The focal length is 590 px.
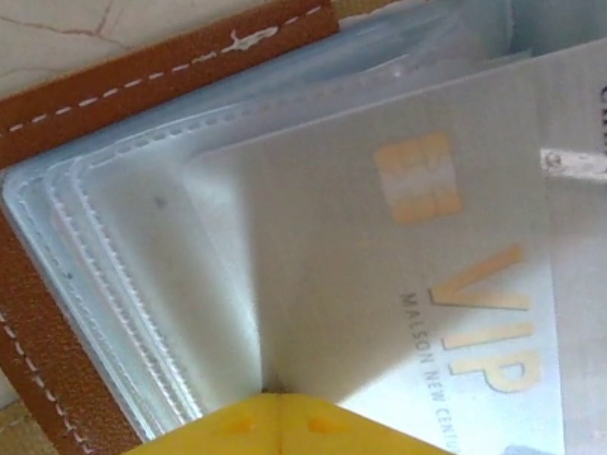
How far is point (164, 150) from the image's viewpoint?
7.0cm

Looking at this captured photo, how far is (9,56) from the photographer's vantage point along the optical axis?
66mm

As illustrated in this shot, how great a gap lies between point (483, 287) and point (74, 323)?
56mm

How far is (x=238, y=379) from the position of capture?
0.288 ft

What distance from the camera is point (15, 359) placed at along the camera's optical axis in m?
0.078

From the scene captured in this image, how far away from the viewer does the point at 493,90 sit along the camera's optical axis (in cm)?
7.4

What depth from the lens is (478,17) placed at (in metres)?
0.077

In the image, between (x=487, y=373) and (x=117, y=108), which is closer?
(x=117, y=108)

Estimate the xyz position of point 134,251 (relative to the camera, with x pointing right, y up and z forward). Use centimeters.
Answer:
(-2.1, -0.3, 7.4)

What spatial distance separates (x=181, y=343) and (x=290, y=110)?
3.6 cm

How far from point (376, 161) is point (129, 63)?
0.033 meters

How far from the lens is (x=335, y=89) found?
0.239 feet

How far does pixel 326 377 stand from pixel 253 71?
4.7 centimetres

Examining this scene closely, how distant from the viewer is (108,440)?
0.087m

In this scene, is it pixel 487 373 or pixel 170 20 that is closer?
pixel 170 20

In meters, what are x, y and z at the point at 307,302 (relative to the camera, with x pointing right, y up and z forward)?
(0.000, -0.010, 0.083)

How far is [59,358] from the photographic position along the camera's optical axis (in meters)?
0.079

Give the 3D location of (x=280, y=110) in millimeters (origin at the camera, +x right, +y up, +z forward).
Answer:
(-3, 14, 72)

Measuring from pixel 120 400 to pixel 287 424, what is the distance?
25 millimetres
